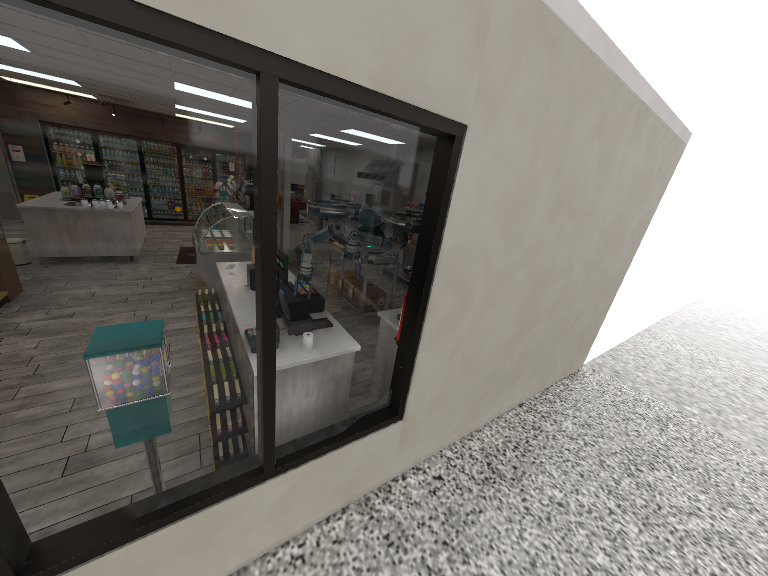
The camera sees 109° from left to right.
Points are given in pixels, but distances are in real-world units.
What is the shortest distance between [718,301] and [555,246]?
37.020 feet

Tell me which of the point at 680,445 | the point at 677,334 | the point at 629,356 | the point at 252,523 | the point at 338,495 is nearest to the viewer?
the point at 252,523

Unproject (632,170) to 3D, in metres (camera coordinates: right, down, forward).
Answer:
(2.057, -0.973, 2.309)

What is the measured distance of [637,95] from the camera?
1896mm

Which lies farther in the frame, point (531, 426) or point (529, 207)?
point (531, 426)

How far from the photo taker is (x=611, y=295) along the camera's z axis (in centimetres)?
330.2

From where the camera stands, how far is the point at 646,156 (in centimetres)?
236.3

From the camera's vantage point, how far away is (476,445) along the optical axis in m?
2.33

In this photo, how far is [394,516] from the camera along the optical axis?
68.67 inches

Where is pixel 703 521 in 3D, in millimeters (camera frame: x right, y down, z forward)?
(2293, 1676, 2002)

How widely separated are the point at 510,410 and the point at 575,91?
2627 mm

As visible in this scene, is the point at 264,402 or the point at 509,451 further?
the point at 509,451

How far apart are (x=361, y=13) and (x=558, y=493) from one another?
2.94 meters

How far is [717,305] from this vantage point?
8.14m

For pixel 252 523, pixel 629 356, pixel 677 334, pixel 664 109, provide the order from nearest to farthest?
1. pixel 252 523
2. pixel 664 109
3. pixel 629 356
4. pixel 677 334

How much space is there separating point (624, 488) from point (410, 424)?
6.030ft

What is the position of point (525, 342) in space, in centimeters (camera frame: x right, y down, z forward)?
(121.2, 46.7, 239.0)

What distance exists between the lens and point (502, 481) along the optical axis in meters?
2.07

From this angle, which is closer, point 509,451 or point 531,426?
point 509,451

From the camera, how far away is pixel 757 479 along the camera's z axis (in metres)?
2.42

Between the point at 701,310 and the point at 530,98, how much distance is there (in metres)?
9.89

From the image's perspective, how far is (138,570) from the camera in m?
1.09

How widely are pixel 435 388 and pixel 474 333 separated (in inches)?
17.55
